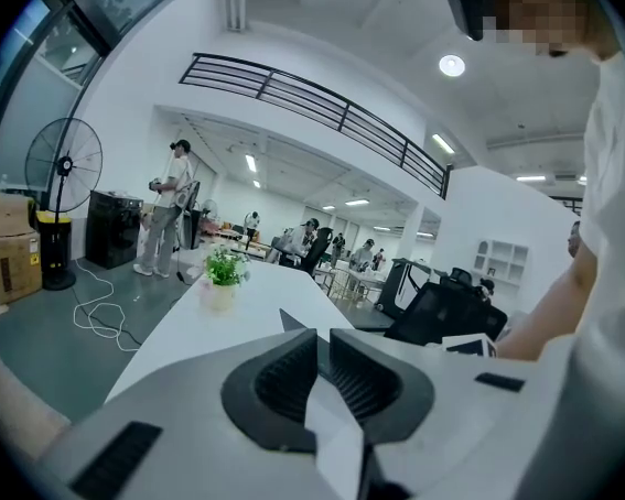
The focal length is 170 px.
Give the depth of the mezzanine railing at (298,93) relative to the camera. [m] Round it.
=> It's 2.3 meters away.
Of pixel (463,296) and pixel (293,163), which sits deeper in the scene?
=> Pixel (293,163) is the farther one.
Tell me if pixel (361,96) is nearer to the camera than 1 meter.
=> no
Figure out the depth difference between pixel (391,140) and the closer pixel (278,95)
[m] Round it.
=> Pixel (391,140) sits 0.6 meters further back.
